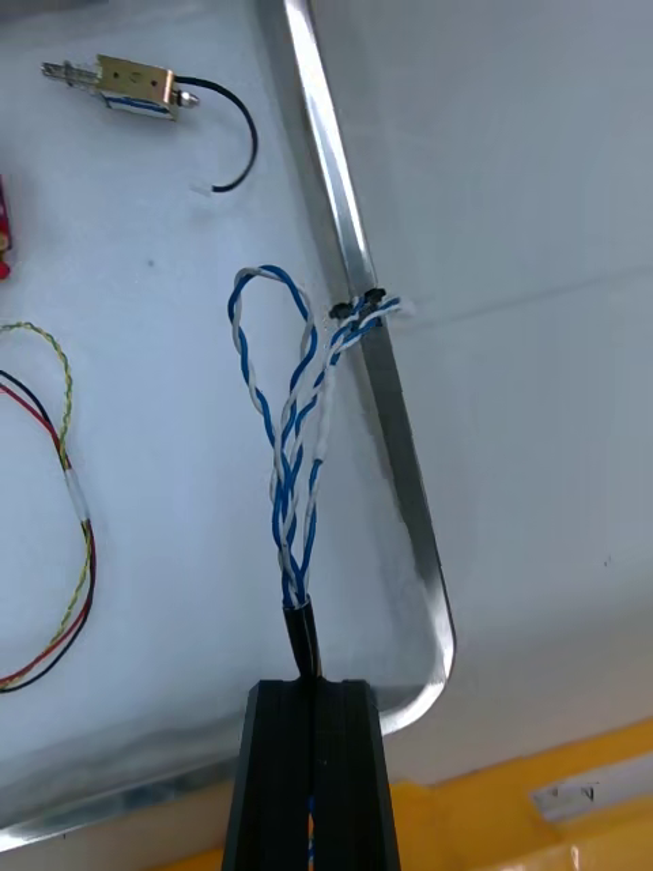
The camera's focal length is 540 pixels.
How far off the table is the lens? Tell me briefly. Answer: The camera is at 24.6 centimeters.
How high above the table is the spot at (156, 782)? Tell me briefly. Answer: It's 2.8 centimeters up.
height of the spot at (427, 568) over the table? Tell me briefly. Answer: It's 2.9 centimeters up.
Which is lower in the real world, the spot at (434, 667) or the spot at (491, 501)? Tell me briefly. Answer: The spot at (491, 501) is lower.
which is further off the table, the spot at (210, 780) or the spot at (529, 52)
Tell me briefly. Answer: The spot at (210, 780) is higher.
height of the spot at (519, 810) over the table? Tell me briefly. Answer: It's 3.1 centimeters up.
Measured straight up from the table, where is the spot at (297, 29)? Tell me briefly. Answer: Its height is 1.9 centimeters.
